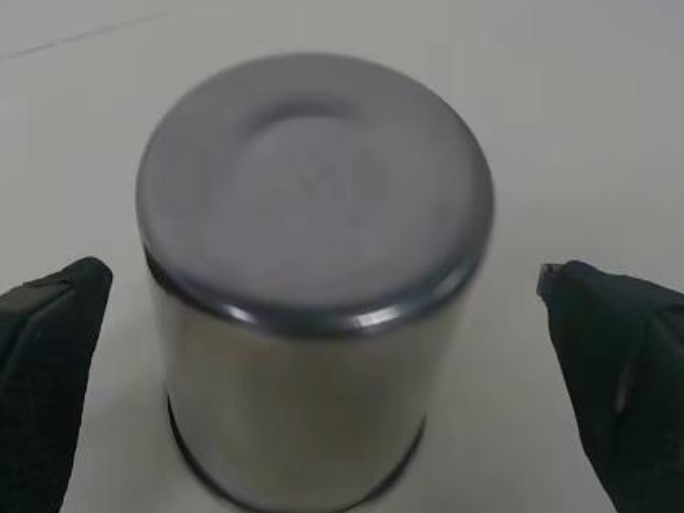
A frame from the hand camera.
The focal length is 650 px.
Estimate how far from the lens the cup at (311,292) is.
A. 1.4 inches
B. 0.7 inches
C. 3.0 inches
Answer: C
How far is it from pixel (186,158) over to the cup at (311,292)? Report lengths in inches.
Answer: 1.0 inches
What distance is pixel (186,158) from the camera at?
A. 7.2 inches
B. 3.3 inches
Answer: B
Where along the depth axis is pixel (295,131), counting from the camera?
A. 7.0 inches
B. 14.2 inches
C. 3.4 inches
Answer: C
